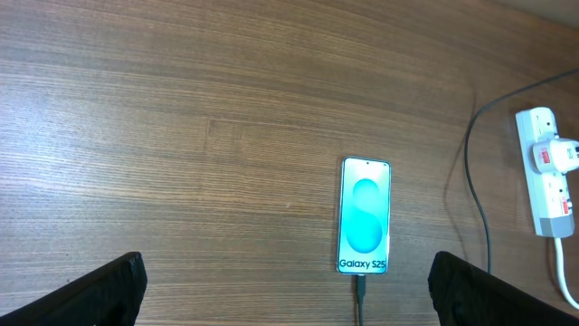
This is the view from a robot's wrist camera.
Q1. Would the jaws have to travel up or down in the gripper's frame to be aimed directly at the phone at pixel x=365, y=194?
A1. down

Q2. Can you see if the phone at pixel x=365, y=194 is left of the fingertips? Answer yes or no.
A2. no

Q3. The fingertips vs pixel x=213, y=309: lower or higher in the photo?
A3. higher

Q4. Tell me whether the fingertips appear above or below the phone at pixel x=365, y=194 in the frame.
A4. below

